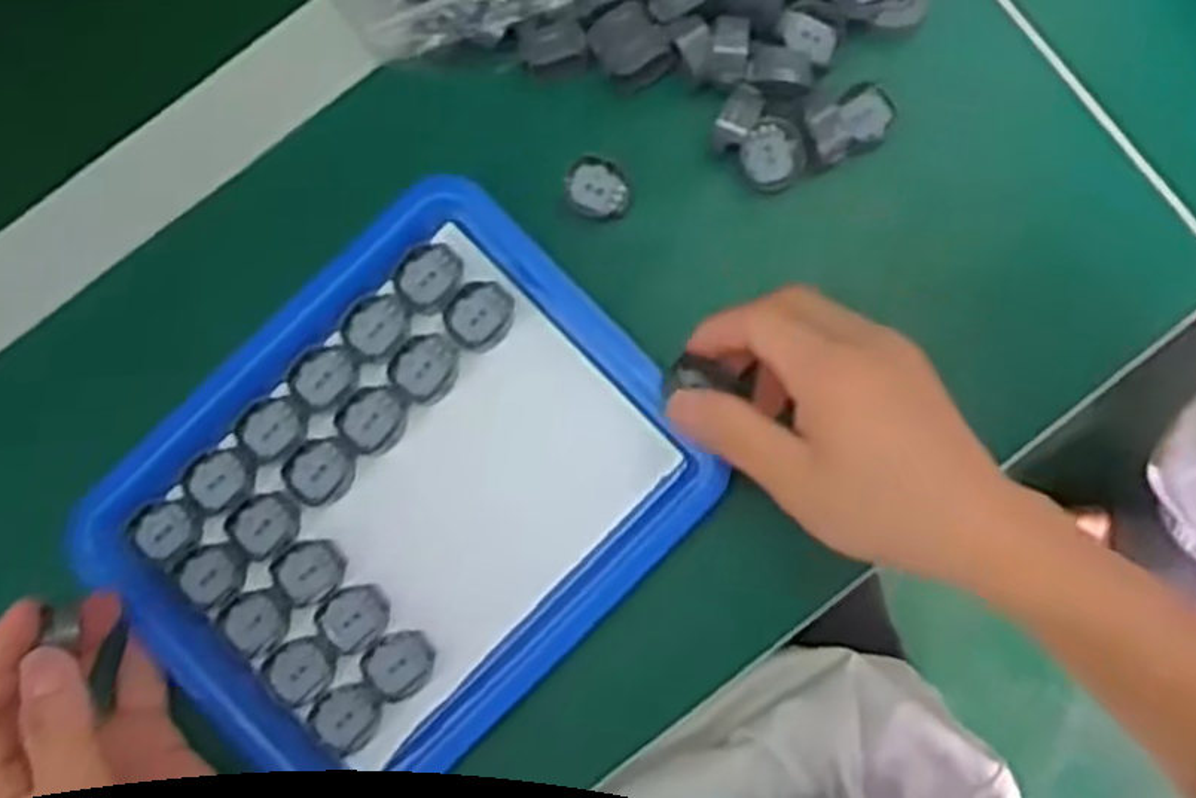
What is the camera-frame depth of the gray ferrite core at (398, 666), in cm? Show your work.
Edge pixels: (373, 689), (427, 638)
Physical size across the line of sight ≈ 3.0 cm
Size in the image = √((427 − 373)² + (689 − 638)²) = 74 px
Focal length ≈ 1170 px
Depth = focal length × physical size / size in the image = 1170 × 3.0 / 74 = 47.4 cm
